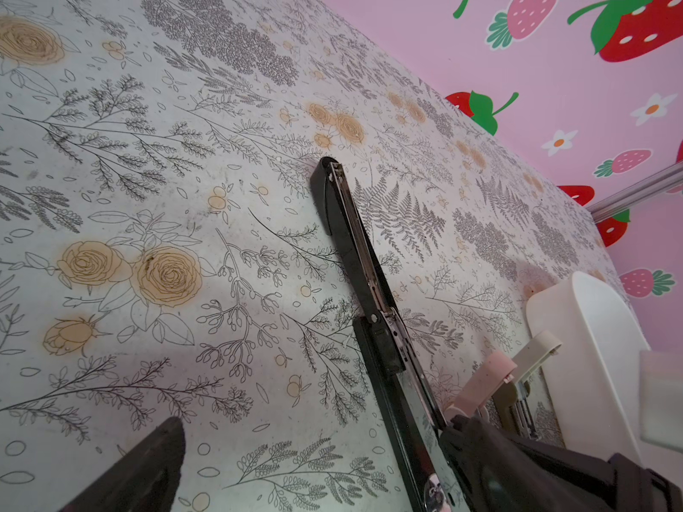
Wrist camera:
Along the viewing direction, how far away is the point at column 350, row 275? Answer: About 24.4 cm.
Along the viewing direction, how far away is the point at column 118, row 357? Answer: About 14.8 cm.
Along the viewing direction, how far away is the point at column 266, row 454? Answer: About 16.7 cm.
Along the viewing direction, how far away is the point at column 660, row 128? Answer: About 64.3 cm.
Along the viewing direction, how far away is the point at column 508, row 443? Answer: About 7.8 cm.
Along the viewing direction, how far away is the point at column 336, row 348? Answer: About 22.2 cm.
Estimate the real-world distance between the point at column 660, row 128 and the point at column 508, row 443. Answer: About 88.5 cm.
